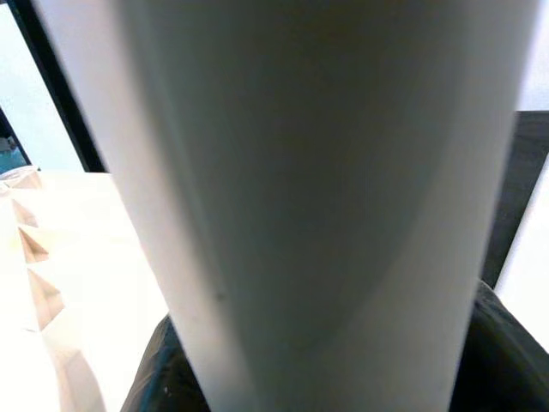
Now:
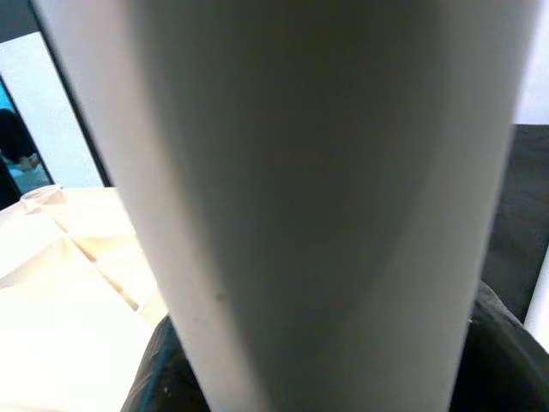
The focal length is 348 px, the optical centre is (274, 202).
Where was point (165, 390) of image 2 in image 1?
on the gripper
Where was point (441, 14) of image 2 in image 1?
out of view
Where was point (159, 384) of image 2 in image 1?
on the gripper
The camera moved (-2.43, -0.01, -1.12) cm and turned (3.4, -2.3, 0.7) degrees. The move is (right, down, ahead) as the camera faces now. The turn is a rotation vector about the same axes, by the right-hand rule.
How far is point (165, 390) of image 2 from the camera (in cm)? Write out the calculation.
Match in image 1: it moves with the camera, so can't triangulate
Depth by eye ≈ 6.0 cm
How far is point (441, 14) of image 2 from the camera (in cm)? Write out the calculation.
Match in image 1: out of view, so can't triangulate
Depth by eye ≈ 4.0 cm
